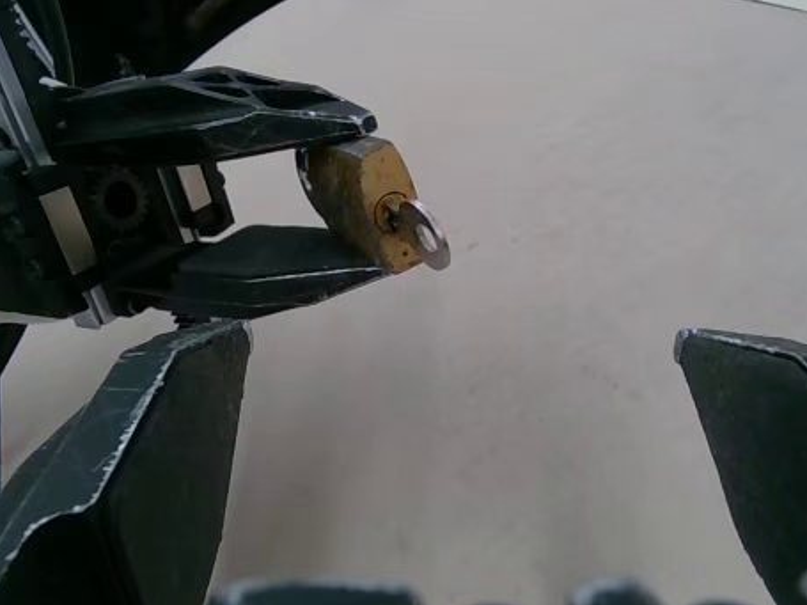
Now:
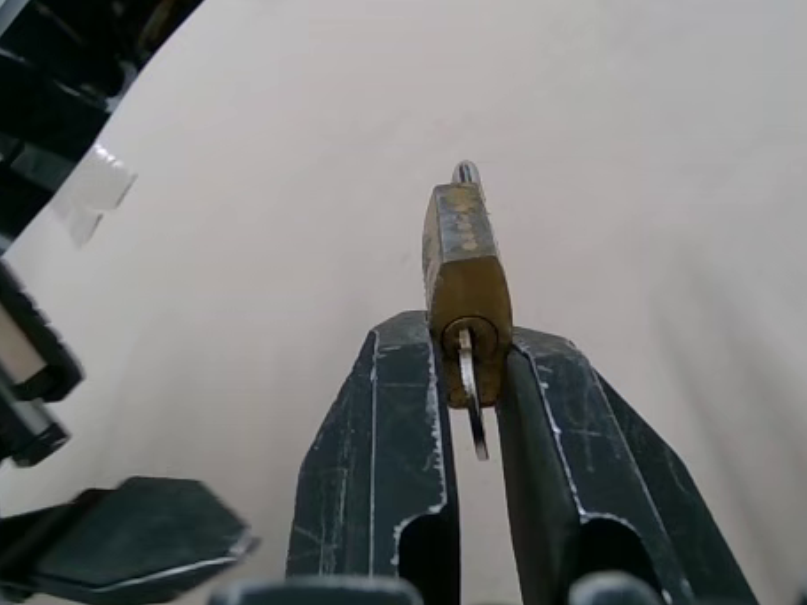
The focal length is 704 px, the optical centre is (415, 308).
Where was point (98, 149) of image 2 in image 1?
hidden
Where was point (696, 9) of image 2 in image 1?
[777, 102]
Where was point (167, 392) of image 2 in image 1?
hidden
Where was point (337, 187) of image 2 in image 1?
[419, 172]
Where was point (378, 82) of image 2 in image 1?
[473, 95]
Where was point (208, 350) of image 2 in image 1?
hidden
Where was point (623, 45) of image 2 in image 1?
[708, 115]
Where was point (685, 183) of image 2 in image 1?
[746, 231]
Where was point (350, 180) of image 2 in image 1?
[433, 168]
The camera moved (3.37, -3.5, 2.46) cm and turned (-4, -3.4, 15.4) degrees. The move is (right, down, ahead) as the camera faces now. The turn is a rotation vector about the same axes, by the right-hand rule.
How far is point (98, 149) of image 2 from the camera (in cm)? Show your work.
Same point in image 1: hidden, so can't triangulate
Depth: about 51.9 cm
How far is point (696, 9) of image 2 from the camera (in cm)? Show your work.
Same point in image 1: (777, 102)
Lens distortion: small
Without the rotation = (777, 102) rotated by (4, 3.4, -15.4) degrees = (763, -60)
Disparity in y = -60 - 9 = -69 px
Pixels from centre = -60 - 308 = -368 px
Depth = (focal length * move down - pixels from centre * move ahead) / disparity = (704 * (-3.5) - (-368) * 2.46) / (-69) = (-2464 - (-905.28)) / (-69) = -1558.72 / (-69) = 22.6 cm
